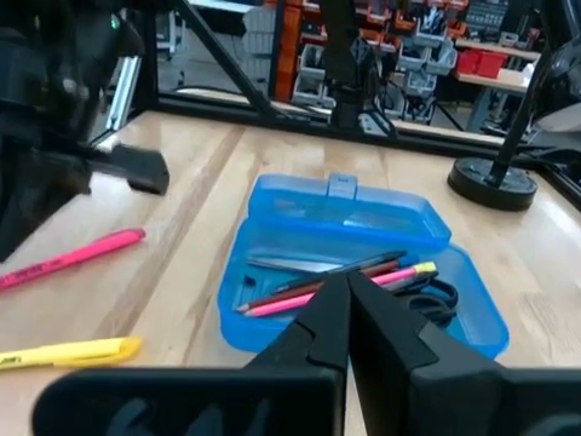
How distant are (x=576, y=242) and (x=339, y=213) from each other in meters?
0.310

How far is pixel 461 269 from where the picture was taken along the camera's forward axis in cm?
36.1

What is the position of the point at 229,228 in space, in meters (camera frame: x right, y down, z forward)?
(-0.064, 0.011, 0.417)

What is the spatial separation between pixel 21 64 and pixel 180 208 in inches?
8.95

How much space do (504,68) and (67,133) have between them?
2.593 metres

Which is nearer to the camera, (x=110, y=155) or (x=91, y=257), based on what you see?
(x=110, y=155)

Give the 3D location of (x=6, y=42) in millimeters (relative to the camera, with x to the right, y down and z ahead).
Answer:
(-158, -98, 224)

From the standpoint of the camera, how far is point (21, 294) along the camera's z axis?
0.999 feet

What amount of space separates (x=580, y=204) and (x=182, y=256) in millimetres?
583

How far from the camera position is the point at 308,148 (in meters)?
0.640

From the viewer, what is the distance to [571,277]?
16.37 inches

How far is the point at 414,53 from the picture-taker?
2038 mm

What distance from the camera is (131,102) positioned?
67.0 cm

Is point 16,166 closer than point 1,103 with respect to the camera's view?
No

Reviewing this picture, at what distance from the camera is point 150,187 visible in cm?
30.2

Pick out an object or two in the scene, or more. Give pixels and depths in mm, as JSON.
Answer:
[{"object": "pink highlighter", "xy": [57, 267], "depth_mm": 330}]

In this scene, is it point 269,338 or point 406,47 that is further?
point 406,47

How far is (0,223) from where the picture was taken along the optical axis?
0.266 metres
